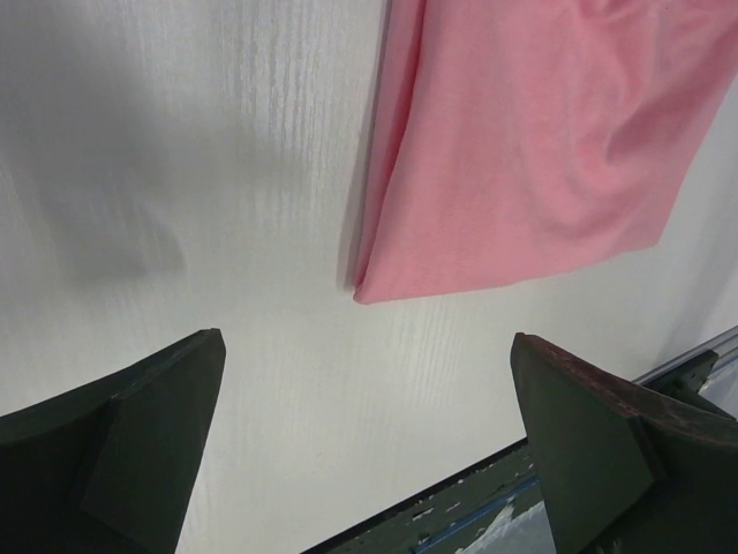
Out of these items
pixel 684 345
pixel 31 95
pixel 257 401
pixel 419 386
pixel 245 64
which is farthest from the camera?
pixel 684 345

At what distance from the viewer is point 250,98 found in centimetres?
15.0

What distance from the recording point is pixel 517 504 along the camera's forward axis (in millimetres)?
444

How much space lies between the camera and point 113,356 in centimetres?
16.7

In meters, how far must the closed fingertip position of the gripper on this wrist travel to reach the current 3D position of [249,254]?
0.06

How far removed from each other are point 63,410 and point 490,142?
0.540 ft

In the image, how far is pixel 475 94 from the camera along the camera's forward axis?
17.9 centimetres

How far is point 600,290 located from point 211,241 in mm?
269

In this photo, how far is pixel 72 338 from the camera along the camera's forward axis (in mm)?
156

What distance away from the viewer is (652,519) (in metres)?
0.07

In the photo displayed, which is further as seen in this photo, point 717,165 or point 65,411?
point 717,165

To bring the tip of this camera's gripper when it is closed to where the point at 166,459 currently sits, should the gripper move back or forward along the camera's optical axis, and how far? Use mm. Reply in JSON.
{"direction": "back", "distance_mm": 41}

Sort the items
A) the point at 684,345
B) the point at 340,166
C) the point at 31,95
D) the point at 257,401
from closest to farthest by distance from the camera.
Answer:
1. the point at 31,95
2. the point at 340,166
3. the point at 257,401
4. the point at 684,345

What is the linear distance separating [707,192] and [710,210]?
27 millimetres

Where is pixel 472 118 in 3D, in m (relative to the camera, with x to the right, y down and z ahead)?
(0.038, -0.058, 0.182)

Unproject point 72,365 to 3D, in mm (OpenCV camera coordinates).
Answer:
(-96, 28, 160)

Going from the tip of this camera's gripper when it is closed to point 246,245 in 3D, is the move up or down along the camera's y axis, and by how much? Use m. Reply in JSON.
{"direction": "up", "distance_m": 0.030}

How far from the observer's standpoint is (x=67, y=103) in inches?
4.97

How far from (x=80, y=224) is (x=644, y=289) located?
372mm

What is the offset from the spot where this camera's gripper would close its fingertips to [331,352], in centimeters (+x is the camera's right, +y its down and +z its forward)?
(-1.5, 1.5, 7.3)

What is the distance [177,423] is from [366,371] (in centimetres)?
13.5

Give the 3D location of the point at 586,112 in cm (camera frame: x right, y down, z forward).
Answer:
(9.6, -7.3, 21.8)

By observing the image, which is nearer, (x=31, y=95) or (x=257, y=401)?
(x=31, y=95)

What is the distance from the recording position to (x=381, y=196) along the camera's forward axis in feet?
0.62

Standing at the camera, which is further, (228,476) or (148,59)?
(228,476)

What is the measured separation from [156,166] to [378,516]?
0.27m

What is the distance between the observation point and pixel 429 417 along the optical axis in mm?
295
